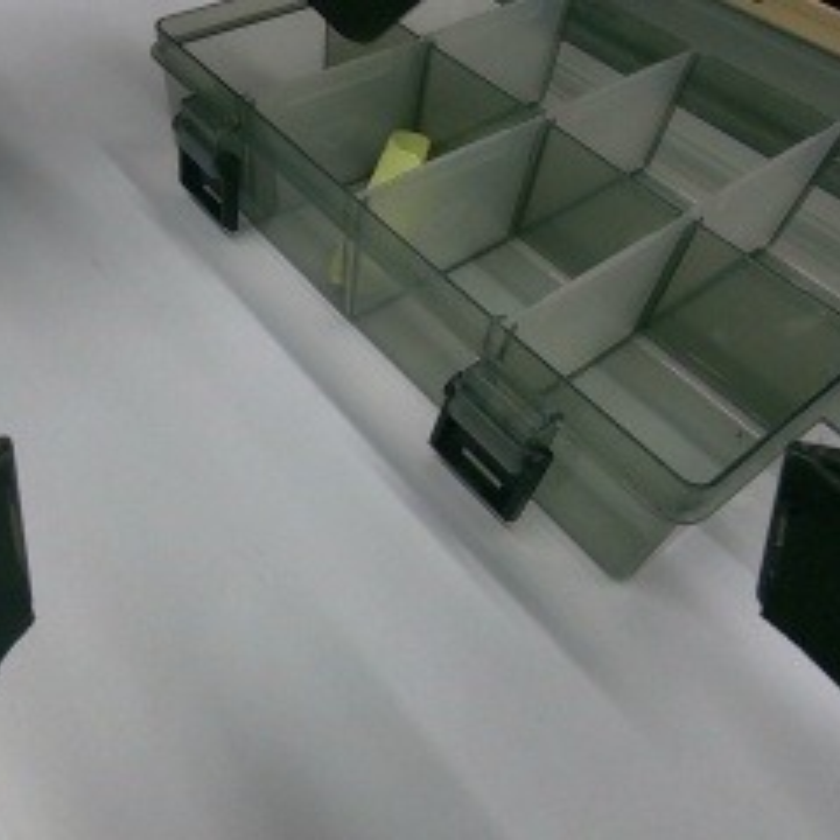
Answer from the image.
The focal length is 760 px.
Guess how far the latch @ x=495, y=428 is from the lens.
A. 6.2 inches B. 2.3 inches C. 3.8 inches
A. 6.2 inches
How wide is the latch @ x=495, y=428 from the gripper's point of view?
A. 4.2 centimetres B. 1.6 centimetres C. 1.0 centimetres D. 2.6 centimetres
D. 2.6 centimetres
